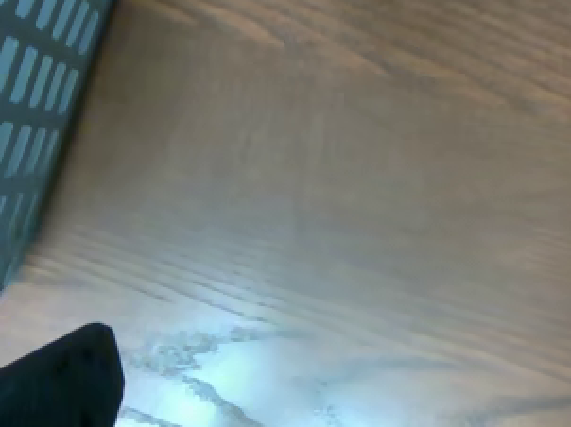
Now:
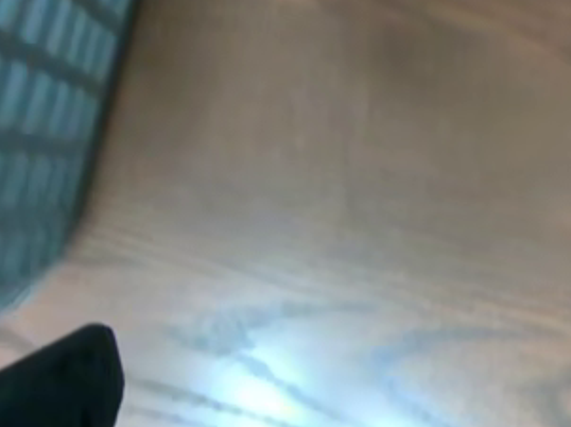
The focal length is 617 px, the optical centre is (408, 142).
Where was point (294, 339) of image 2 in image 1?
[239, 363]
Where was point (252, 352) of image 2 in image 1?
[198, 374]
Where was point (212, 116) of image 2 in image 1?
[171, 146]
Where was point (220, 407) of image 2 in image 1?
[164, 425]
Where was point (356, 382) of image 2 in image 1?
[296, 406]
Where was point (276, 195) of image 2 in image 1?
[230, 226]
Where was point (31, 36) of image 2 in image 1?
out of view
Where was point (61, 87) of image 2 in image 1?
[23, 131]
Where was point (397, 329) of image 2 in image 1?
[339, 358]
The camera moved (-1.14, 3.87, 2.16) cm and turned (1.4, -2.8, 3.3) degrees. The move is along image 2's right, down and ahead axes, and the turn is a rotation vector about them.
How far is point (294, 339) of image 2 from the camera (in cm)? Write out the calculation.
Match in image 1: (239, 363)
Lens distortion: small
Corrected for the turn = (239, 363) rotated by (-1.4, 2.8, -3.3) degrees = (283, 386)
Parallax in y = 386 - 339 = 47 px
Pixels from centre = 386 - 142 = 244 px
Depth = (focal length · move down - pixels from centre · move ahead) / parallax = (617 · 3.87 - 244 · 2.16) / 47 = (2387.79 - 527.04) / 47 = 1860.75 / 47 = 39.6 cm
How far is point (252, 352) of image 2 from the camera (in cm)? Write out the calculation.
Match in image 1: (198, 374)
Lens distortion: small
Corrected for the turn = (198, 374) rotated by (-1.4, 2.8, -3.3) degrees = (243, 399)
Parallax in y = 399 - 352 = 47 px
Pixels from centre = 399 - 142 = 257 px
Depth = (focal length · move down - pixels from centre · move ahead) / parallax = (617 · 3.87 - 257 · 2.16) / 47 = (2387.79 - 555.12) / 47 = 1832.67 / 47 = 39.0 cm
